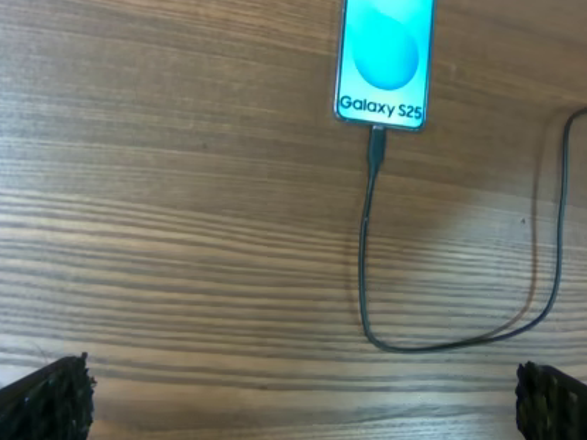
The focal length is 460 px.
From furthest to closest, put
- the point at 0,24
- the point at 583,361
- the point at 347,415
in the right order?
the point at 583,361 → the point at 347,415 → the point at 0,24

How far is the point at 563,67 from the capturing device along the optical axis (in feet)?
1.236

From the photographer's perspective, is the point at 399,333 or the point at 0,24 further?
the point at 399,333

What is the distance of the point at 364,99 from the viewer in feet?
1.070

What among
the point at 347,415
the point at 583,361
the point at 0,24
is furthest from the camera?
the point at 583,361

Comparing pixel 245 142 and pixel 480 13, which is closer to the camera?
pixel 245 142

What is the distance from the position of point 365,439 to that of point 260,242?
0.173m

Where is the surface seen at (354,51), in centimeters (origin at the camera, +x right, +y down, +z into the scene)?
(4.3, -11.9, 32.3)

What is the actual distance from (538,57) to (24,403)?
41.8 centimetres

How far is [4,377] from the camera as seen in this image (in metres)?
0.286

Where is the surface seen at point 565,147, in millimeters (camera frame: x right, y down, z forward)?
(231, -61, 379)

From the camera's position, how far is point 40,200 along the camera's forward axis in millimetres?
286

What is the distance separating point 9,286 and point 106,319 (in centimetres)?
6.0

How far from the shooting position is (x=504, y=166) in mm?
366

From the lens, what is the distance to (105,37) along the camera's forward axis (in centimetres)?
29.1

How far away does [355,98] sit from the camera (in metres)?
0.325

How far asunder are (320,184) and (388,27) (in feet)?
0.404

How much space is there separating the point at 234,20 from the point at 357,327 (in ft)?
0.766

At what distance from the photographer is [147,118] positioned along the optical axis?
29.9cm

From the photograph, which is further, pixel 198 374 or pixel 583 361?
pixel 583 361

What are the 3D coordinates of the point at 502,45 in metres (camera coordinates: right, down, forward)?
(0.169, -0.140, 0.362)

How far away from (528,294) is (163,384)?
0.297 m

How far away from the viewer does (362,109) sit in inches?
12.85
